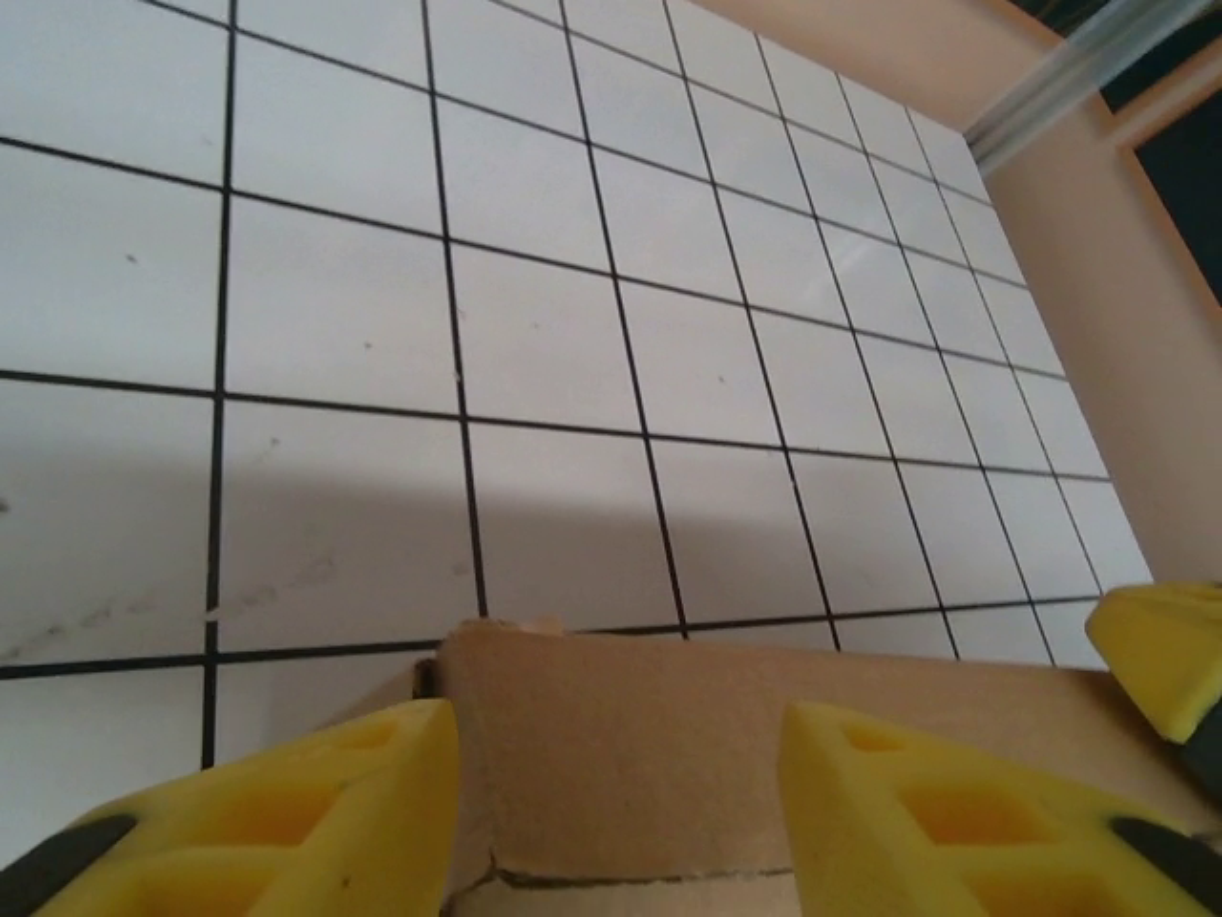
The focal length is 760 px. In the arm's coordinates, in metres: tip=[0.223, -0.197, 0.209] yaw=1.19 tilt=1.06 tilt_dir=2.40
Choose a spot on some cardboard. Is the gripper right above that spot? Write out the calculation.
Cardboard: at (621, 753)
Going straight down, the gripper lands at: (527, 760)
Gap right in the image ≈ 0.018 m
Gap up in the image ≈ 0.002 m
Image right, in the arm's axes = (cos(yaw), sin(yaw)) = (cos(1.19), sin(1.19)) = (0.372, 0.928)
Image up, in the arm's axes = (-sin(yaw), cos(yaw)) = (-0.928, 0.372)
Move = gap right × image right + gap up × image up = 0.018 × (0.372, 0.928) + 0.002 × (-0.928, 0.372) = (0.005, 0.017) m
New position = tip + move = (0.223, -0.197) + (0.005, 0.017) = (0.228, -0.180) m
Length of the move = √(0.005² + 0.017²) = 0.018 m
Lined up (within 0.02 m)? 0.018 < 0.02, so yes
